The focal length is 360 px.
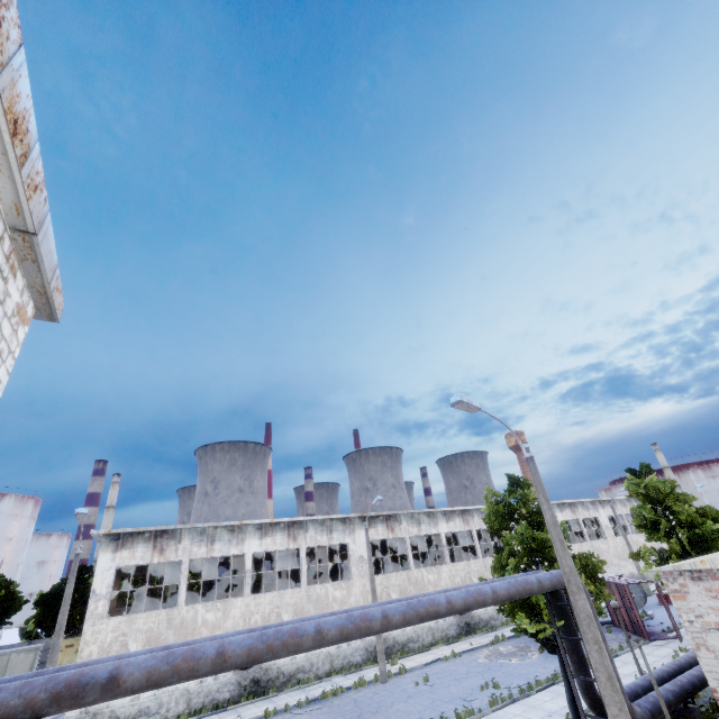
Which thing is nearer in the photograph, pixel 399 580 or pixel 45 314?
pixel 45 314

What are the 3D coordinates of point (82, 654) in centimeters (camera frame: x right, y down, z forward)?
(-1507, 1605, 1956)

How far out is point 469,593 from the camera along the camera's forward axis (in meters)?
10.9

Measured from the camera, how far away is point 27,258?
5391 millimetres

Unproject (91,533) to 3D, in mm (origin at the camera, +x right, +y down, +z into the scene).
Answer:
(-16257, 10531, 21812)

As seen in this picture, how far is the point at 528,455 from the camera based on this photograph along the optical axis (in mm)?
10500

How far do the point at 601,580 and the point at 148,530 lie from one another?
2540cm

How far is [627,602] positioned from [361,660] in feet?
61.7

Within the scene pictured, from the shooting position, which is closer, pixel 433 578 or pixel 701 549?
pixel 701 549

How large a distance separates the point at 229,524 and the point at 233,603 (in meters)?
4.88

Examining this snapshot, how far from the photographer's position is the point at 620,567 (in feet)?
143

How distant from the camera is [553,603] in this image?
13.4 meters

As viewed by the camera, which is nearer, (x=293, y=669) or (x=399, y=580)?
(x=293, y=669)

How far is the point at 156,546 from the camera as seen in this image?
23328 mm

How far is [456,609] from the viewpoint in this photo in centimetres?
1044

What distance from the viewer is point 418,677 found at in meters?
21.8

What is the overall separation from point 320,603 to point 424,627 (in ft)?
30.4

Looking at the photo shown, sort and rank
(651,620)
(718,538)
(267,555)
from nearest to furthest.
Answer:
(718,538) → (651,620) → (267,555)

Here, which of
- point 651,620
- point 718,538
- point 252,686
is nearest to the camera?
point 718,538

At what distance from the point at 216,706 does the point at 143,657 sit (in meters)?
20.5

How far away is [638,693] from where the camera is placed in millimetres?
13281

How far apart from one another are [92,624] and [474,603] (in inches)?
873

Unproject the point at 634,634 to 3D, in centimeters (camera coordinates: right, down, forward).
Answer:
(1858, 1858, 2431)
